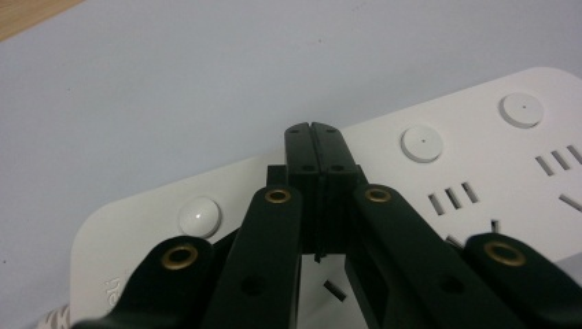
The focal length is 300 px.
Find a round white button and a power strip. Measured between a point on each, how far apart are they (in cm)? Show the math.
Round white button: at (199, 214), depth ≈ 10.5 cm
Power strip: at (441, 180), depth ≈ 10.7 cm
Difference across the image ≈ 8.7 cm
Depth difference = 10.7 - 10.5 = 0.2 cm
Total distance = sqrt(difference across the image^2 + depth difference^2) = sqrt(8.7^2 + 0.2^2) = 8.7 cm
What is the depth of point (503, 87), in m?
0.121
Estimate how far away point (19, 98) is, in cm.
17.8
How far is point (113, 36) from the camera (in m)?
0.195
